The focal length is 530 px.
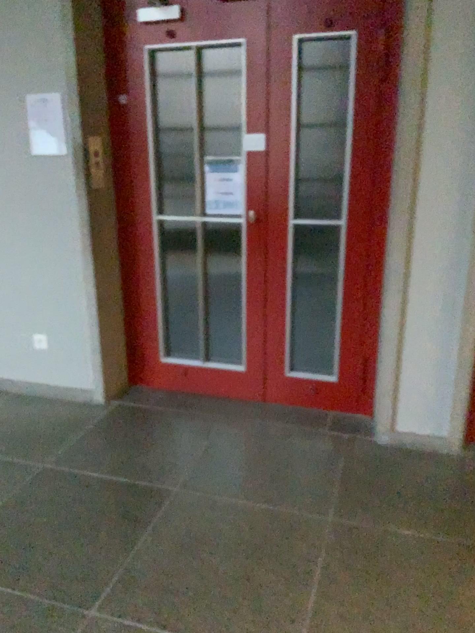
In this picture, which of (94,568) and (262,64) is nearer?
(94,568)

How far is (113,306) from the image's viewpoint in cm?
316

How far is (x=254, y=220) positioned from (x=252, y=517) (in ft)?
4.91

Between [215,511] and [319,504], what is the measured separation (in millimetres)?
436

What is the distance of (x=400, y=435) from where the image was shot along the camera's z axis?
269 centimetres

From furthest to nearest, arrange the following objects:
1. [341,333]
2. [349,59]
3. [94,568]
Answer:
[341,333] → [349,59] → [94,568]

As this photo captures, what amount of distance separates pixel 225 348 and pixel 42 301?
1.14m

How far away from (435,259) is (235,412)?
54.0 inches

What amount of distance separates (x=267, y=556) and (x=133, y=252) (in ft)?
6.08

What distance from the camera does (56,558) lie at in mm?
1944

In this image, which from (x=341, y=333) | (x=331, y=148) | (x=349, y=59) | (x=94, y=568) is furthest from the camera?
(x=341, y=333)

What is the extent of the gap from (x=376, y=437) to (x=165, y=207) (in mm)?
1696

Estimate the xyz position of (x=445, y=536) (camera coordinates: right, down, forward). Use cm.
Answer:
(80, 87, 205)

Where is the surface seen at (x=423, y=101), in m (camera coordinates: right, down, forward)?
(0.79, -0.88, 2.25)

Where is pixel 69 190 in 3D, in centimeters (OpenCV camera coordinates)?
(-90, -64, 287)

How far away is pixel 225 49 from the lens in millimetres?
2658

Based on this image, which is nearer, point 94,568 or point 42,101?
point 94,568

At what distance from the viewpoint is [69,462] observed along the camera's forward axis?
2.54 m

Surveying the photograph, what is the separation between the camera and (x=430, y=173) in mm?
2326

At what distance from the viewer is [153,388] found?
3303mm

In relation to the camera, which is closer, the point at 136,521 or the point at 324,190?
the point at 136,521

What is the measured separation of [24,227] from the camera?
304 cm

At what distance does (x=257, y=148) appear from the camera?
2758mm
